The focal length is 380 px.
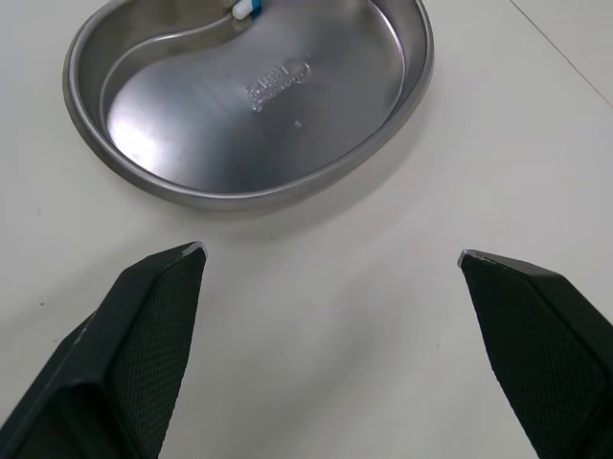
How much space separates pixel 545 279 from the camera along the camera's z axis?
0.237 feet

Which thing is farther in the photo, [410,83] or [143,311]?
[410,83]

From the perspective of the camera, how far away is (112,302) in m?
0.06

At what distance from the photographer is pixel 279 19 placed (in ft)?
0.65

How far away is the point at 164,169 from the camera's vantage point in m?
0.16

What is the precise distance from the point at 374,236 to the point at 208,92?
0.345ft

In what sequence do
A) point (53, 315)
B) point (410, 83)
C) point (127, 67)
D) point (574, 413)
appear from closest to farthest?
1. point (574, 413)
2. point (53, 315)
3. point (127, 67)
4. point (410, 83)

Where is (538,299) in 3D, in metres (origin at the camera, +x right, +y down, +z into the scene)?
(0.043, 0.013, 0.069)

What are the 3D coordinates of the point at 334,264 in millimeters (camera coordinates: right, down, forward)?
(12, 14, 165)

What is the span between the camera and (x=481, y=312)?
0.301ft

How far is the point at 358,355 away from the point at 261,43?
0.16 meters

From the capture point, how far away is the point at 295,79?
0.19 m

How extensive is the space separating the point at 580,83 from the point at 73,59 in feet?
0.98

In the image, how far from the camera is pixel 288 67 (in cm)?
19.3

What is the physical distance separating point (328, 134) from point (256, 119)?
0.04 metres

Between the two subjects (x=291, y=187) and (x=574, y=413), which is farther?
(x=291, y=187)

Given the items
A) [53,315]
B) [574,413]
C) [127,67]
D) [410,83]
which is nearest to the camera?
[574,413]

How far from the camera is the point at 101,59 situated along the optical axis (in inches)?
6.30

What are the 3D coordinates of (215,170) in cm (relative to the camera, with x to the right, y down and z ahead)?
(-4.1, -2.7, 16.8)

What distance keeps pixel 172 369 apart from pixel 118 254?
0.09 metres

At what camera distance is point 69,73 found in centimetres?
14.4

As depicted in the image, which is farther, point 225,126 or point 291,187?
point 225,126

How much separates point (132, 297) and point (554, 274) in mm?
80
